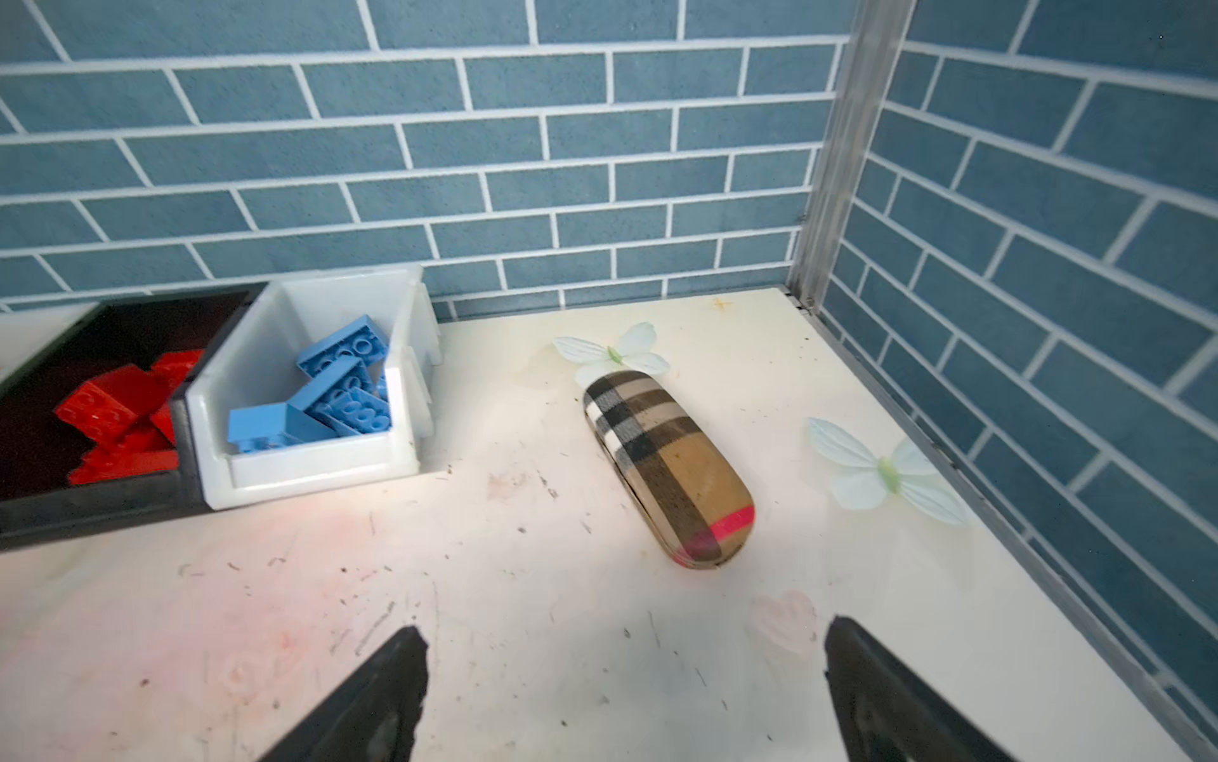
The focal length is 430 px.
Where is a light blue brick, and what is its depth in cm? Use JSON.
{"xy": [674, 75], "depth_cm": 38.6}
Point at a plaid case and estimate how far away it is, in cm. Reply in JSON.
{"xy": [691, 496], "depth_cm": 26.0}
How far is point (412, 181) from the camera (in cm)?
41.9
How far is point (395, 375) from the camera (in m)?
0.283
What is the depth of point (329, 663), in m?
0.229
